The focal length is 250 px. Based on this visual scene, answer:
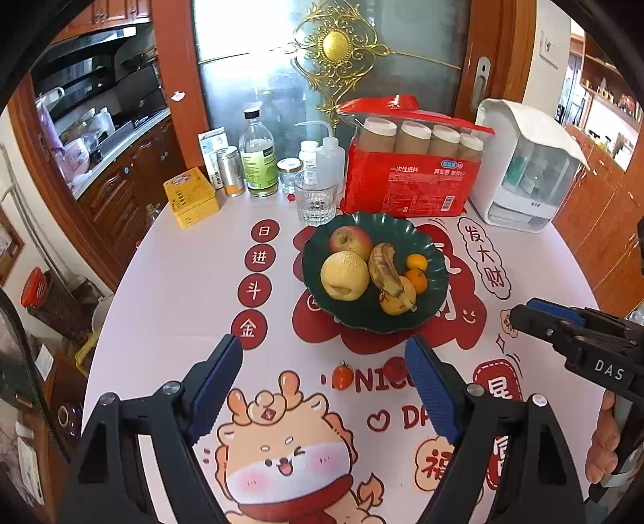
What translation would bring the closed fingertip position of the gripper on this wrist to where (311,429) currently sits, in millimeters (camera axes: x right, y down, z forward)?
(-10, 153, 126)

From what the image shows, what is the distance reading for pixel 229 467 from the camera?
21.9cm

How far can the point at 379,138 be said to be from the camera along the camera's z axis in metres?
0.341

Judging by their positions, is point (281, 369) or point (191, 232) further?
point (191, 232)

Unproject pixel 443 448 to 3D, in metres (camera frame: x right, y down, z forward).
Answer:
(0.158, 0.224, 0.230)

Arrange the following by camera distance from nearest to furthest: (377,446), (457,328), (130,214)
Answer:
(377,446)
(457,328)
(130,214)

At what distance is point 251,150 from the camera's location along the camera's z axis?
0.437 meters

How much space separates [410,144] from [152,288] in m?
0.520

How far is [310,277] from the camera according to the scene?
364mm

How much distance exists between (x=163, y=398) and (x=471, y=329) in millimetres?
400

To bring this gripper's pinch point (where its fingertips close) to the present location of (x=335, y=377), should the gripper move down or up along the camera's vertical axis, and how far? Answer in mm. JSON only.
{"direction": "down", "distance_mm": 90}

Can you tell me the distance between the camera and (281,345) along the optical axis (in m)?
0.324

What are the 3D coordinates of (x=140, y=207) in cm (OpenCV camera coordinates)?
(-110.9, -40.3, 119.4)

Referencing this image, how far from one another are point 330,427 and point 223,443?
0.137 metres

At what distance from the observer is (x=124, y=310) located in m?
0.347

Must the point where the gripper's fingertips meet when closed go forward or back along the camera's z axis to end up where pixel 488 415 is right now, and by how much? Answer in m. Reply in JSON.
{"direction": "back", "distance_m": 0.074}

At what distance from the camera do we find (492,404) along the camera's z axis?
0.060 meters

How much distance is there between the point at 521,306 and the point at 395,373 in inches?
7.87

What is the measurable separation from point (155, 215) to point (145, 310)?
1.236 metres

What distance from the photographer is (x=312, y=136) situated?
0.512 meters

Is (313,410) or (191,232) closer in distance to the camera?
(313,410)

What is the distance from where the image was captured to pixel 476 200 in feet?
1.600

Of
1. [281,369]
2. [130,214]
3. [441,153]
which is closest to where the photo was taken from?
[281,369]

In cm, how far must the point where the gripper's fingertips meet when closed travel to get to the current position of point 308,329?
21.4

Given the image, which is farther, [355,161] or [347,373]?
[355,161]

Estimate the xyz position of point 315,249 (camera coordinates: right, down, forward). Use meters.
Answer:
(-0.009, -0.038, 0.402)

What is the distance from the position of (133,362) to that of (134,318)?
0.084 m
